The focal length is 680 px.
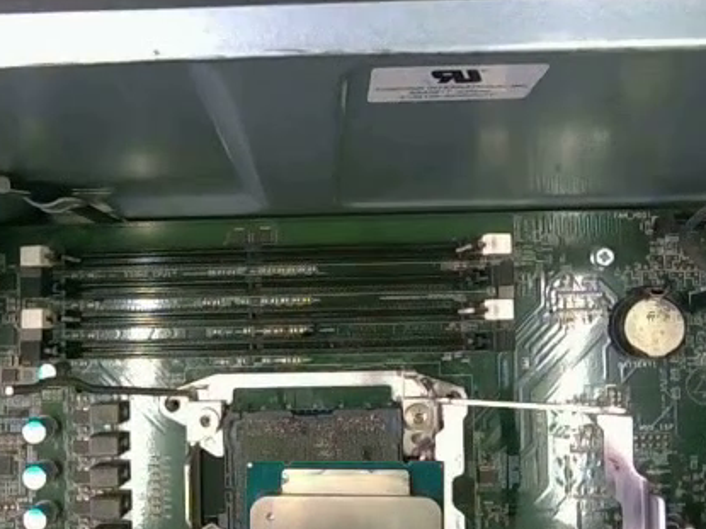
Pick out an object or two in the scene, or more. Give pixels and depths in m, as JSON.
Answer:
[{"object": "socket", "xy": [320, 431], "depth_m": 0.221}, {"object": "cover", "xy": [620, 485], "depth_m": 0.182}, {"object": "board", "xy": [560, 317], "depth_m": 0.233}]

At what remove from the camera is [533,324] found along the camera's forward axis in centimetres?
23.2

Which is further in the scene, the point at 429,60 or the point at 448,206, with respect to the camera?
the point at 448,206

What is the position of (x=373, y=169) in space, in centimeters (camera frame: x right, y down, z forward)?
(0.5, -2.5, 18.4)

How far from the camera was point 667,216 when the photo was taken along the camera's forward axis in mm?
239

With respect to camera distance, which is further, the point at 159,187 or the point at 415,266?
the point at 415,266

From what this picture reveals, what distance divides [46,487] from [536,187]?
0.615 feet

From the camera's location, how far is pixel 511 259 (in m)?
0.23

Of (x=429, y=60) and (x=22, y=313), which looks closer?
(x=429, y=60)

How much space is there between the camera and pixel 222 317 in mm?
225

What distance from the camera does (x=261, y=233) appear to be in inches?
9.03

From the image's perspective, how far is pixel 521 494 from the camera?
8.89 inches

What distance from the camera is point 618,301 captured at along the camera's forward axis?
0.23 metres

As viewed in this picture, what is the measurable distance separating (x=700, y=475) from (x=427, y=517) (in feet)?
0.42

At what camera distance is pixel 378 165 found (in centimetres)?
18.0

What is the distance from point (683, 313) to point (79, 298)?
202mm

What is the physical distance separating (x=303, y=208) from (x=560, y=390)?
105 millimetres

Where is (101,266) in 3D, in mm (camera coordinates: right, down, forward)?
(-86, 0, 224)
